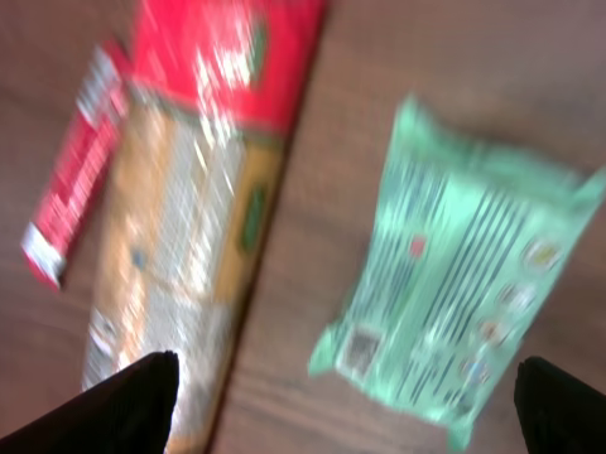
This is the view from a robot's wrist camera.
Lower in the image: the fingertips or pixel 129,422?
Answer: pixel 129,422
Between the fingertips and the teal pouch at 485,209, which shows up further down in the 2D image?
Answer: the fingertips
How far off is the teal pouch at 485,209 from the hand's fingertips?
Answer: 81 millimeters
